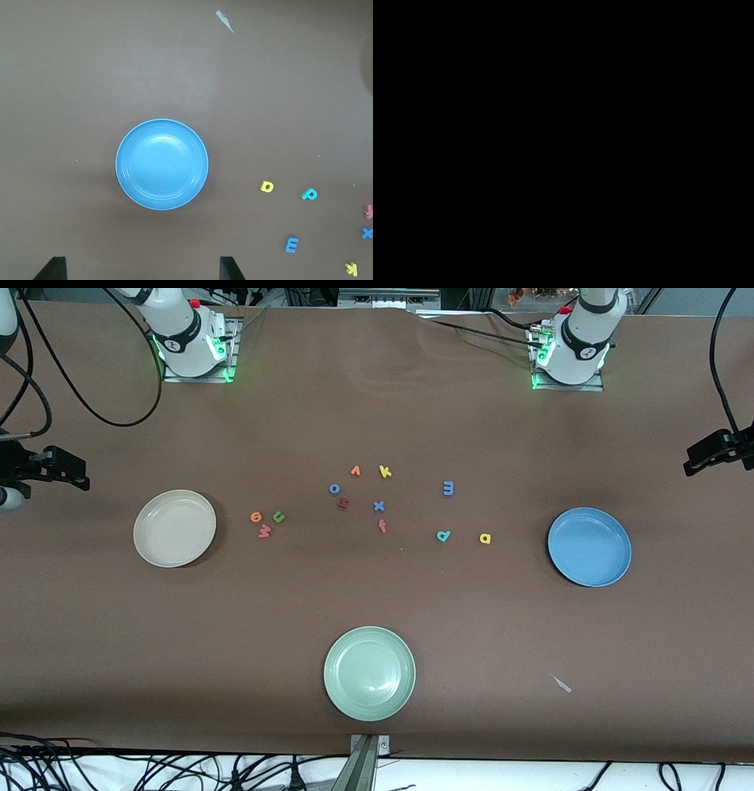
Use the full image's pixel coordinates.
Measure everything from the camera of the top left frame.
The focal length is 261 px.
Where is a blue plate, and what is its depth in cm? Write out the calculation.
Location: (162, 164)
Edges: (129, 131), (194, 197)
Span in the image = √((194 - 129)² + (197 - 131)²) = 93 px
Real span ≈ 19.8 cm
Depth = focal length × real span / span in the image = 261 × 19.8 / 93 = 55.6 cm
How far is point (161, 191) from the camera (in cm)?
57.8
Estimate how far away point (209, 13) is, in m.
0.529
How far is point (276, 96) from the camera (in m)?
0.555
